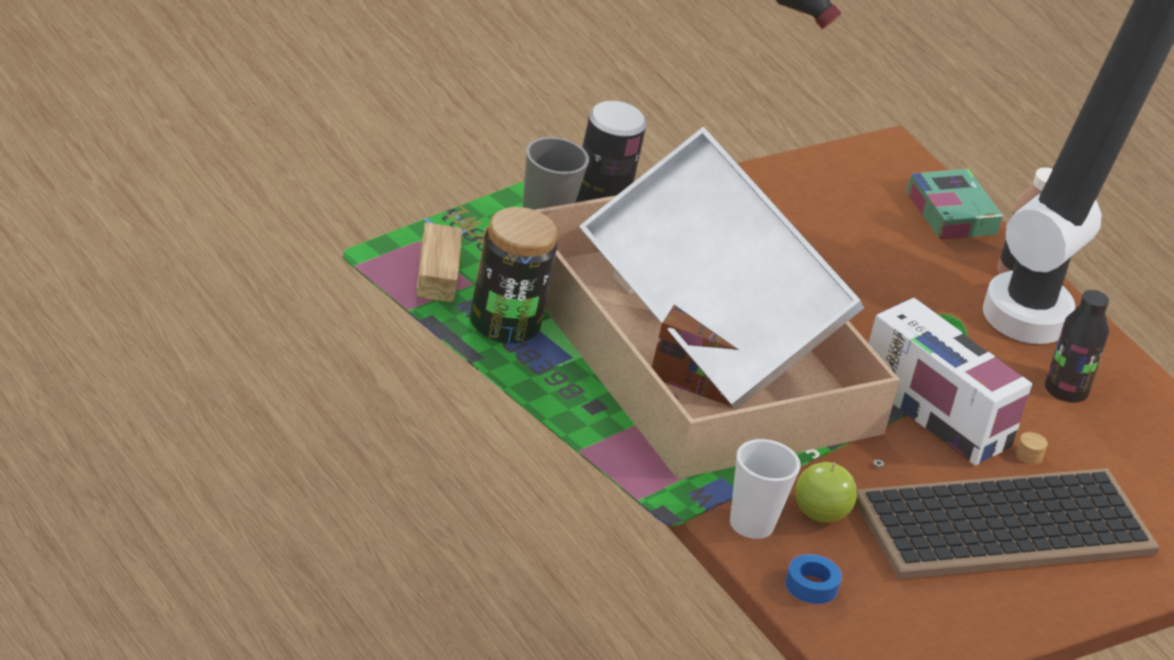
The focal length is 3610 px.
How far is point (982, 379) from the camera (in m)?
3.835
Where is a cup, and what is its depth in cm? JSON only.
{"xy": [761, 486], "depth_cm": 364.9}
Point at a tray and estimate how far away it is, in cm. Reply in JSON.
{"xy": [722, 266], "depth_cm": 386.6}
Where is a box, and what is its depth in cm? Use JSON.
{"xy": [954, 203], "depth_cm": 420.8}
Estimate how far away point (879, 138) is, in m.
4.346
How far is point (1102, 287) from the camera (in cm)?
545.6
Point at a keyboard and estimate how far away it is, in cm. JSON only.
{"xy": [1003, 522], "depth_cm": 376.9}
